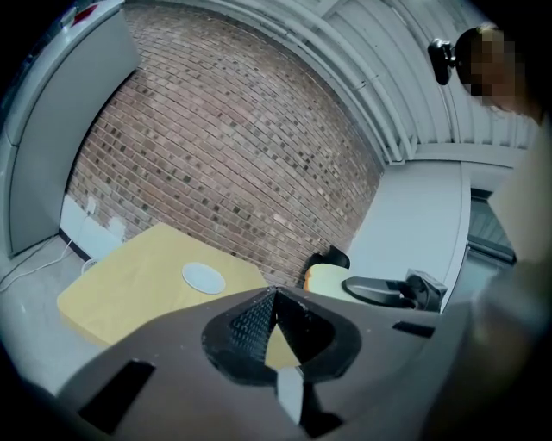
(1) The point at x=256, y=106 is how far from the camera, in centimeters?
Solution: That's 79.6cm.
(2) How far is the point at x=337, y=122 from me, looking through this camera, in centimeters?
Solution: It's 110.2cm away.
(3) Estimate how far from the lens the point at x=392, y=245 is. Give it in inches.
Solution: Maybe 44.1in.
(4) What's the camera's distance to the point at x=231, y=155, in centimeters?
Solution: 81.4cm, roughly.
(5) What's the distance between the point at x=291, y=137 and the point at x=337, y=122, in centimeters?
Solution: Estimated: 65.0cm.
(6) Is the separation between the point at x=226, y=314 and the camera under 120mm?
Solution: Yes
